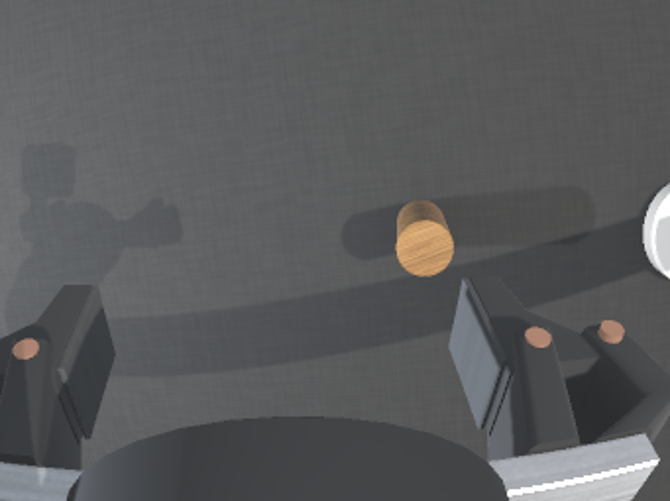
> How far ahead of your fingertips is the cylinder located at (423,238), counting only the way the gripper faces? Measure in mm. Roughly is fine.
226 mm
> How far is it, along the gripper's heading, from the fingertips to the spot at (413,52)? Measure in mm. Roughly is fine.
341 mm
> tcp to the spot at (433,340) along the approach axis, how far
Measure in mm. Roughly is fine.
264 mm
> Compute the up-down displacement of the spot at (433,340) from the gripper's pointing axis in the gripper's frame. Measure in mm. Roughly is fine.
247 mm down
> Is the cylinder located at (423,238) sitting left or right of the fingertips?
right
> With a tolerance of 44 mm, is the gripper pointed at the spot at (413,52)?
no
